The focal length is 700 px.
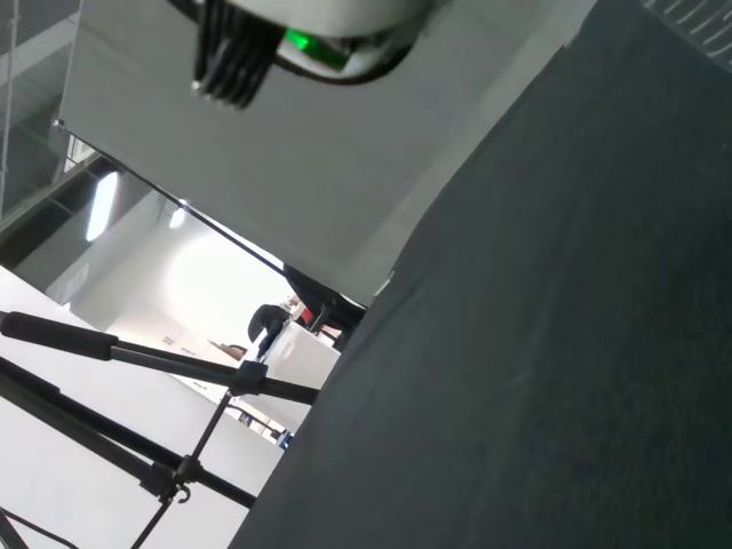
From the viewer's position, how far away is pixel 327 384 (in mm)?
732

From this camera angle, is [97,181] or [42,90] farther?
[97,181]

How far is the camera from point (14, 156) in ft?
21.75

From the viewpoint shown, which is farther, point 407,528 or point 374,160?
point 374,160

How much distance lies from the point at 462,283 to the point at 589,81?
16.7cm

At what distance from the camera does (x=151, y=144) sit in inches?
90.94

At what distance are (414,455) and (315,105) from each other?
182.0 cm

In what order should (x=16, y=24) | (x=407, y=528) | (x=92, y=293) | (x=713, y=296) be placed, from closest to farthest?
(x=713, y=296)
(x=407, y=528)
(x=16, y=24)
(x=92, y=293)

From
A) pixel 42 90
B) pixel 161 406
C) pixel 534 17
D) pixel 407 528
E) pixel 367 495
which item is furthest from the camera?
pixel 42 90

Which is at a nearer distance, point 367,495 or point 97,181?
point 367,495

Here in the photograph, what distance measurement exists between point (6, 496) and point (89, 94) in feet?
4.00

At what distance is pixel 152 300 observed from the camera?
8155 mm

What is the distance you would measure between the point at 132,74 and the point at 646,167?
6.860ft

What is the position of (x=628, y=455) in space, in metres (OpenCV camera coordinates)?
(0.058, 0.040, 0.157)

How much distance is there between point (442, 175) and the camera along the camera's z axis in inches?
81.86

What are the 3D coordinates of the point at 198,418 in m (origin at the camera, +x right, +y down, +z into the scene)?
(-0.481, 0.402, 1.976)

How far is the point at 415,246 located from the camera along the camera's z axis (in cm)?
80.7

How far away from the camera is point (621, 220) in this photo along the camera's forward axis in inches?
9.97

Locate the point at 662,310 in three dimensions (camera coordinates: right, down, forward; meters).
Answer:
(0.077, 0.009, 0.184)

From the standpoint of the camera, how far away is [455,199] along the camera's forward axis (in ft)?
2.41

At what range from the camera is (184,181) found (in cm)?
240.6

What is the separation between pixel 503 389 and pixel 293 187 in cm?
208.5

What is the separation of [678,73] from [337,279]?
2328 mm
